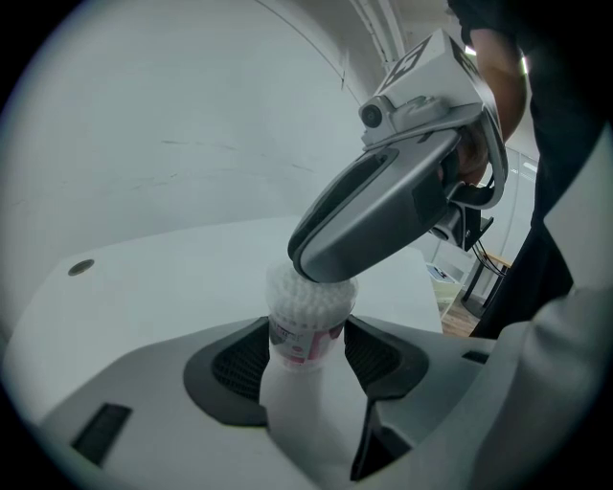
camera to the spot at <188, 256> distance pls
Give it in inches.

9.4 inches.

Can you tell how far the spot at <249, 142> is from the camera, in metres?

0.605 metres.

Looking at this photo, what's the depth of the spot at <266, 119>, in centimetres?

61.8 centimetres.

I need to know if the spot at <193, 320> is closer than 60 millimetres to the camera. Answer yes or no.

No.

